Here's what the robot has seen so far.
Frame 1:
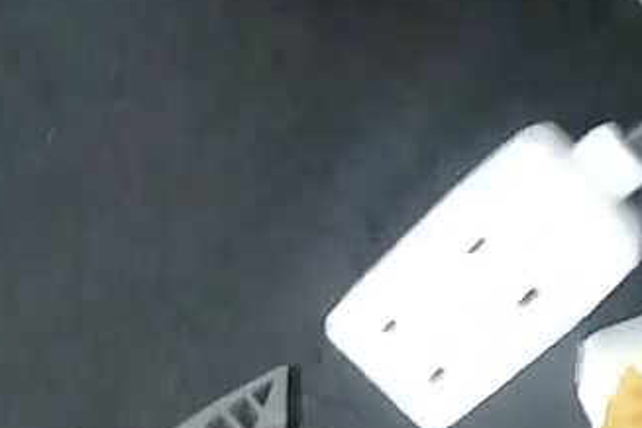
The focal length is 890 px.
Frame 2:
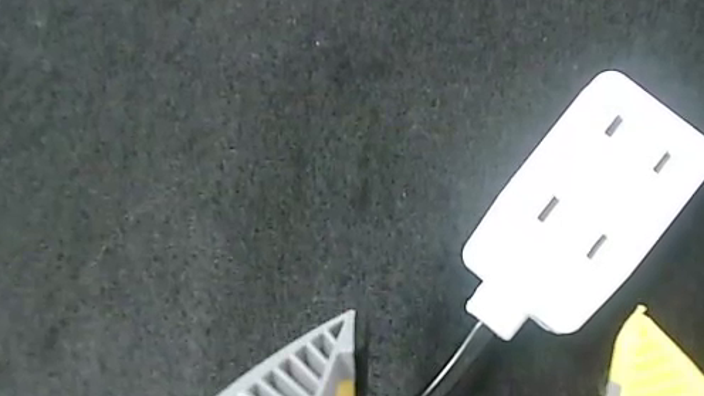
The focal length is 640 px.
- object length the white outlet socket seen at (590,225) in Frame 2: 0.06 metres
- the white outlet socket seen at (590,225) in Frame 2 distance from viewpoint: 0.13 metres
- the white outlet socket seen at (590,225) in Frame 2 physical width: 0.03 metres
